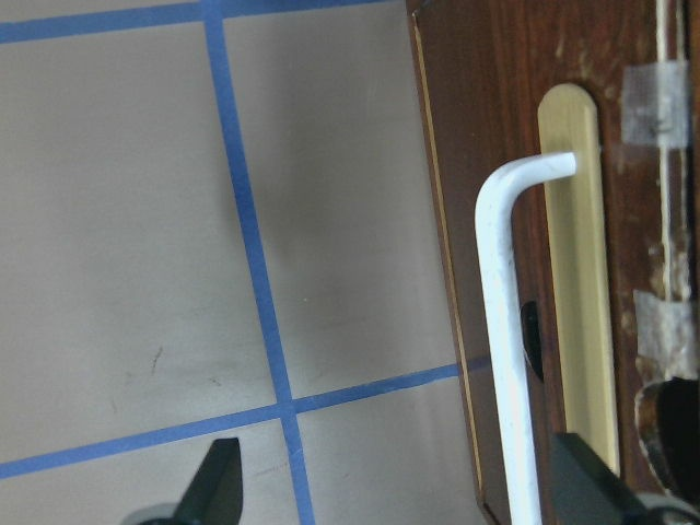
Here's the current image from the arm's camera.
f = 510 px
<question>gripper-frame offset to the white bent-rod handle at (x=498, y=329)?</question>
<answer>3.7 centimetres to the right, 3.4 centimetres up and 1.5 centimetres forward</answer>
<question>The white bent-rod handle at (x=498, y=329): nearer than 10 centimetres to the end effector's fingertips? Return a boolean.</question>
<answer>true</answer>
